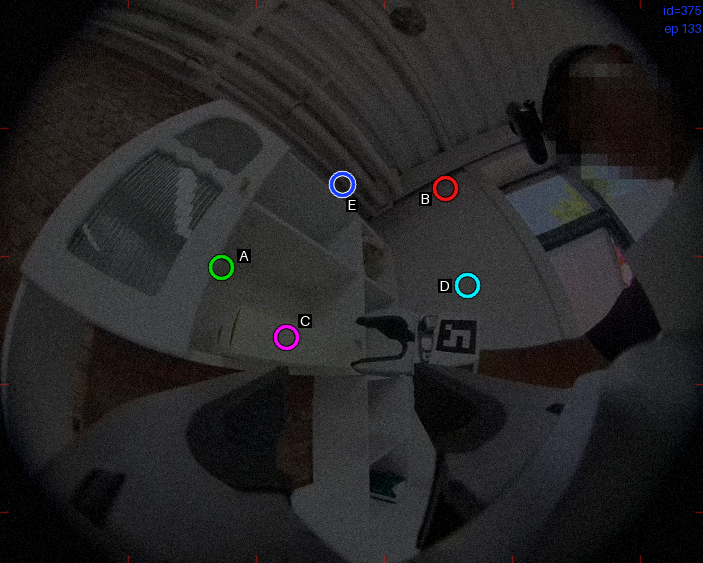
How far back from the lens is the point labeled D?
Its depth is about 34.0 inches.
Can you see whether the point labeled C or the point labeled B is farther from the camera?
The point labeled B sits farther back.
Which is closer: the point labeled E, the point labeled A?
The point labeled A is the nearer one.
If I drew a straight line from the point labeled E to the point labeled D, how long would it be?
That's roughly 45.7 inches.
